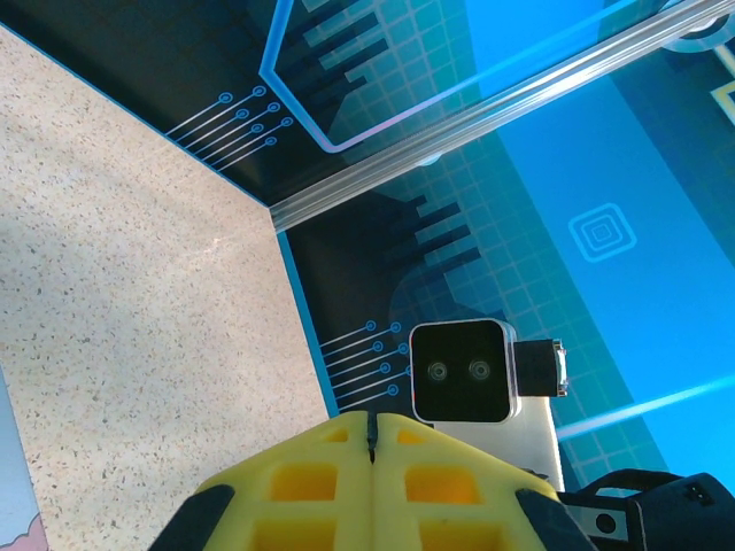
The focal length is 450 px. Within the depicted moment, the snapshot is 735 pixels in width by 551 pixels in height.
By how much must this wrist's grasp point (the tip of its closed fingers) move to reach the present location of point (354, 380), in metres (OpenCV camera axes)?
(-0.023, 0.140, 0.646)

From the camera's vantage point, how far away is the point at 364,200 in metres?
0.809

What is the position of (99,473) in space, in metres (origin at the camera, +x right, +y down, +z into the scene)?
(-0.180, 0.134, 0.297)

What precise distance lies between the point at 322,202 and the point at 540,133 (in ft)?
1.269

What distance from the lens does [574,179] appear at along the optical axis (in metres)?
0.690

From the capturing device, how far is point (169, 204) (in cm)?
50.5

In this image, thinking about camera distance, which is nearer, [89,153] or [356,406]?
[89,153]

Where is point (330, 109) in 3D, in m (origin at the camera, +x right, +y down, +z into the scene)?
(-0.054, -0.240, 0.649)

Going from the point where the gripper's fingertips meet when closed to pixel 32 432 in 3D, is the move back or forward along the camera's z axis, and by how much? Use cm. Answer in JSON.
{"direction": "forward", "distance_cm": 17.6}

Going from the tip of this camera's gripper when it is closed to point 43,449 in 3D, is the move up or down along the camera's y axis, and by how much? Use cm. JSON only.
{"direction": "down", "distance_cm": 7.3}

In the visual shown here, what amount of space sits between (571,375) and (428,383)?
1.719 ft

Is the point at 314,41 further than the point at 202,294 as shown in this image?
Yes

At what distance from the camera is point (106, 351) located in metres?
0.343

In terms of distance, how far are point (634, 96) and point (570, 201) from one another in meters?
0.191

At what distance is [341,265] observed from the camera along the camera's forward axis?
796 millimetres

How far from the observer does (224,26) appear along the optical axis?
48.0 centimetres

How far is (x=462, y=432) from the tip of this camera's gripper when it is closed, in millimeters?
106

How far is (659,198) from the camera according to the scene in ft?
2.109

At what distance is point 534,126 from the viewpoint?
73.0cm

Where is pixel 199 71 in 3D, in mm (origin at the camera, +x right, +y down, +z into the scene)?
(-197, -238, 519)

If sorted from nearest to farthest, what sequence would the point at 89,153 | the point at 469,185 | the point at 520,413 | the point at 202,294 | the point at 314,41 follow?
the point at 520,413
the point at 89,153
the point at 202,294
the point at 314,41
the point at 469,185

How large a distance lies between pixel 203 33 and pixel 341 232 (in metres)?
0.401

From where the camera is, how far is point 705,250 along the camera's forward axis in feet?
1.993

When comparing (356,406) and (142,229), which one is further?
(356,406)

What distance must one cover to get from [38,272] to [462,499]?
353 millimetres

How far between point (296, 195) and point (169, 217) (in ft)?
1.117

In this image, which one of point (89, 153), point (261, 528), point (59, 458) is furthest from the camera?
point (89, 153)
